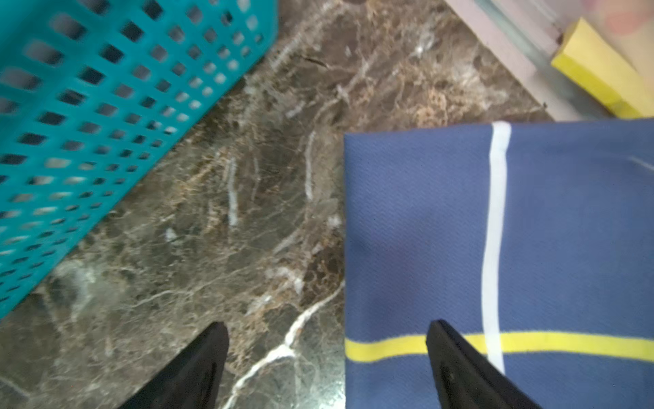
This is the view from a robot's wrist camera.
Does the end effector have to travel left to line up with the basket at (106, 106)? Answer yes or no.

yes

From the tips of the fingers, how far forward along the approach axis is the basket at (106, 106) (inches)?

1.7

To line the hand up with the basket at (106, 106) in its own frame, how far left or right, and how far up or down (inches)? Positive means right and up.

[-3.7, 3.1]

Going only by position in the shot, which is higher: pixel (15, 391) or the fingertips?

the fingertips

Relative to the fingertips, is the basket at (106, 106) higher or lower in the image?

higher

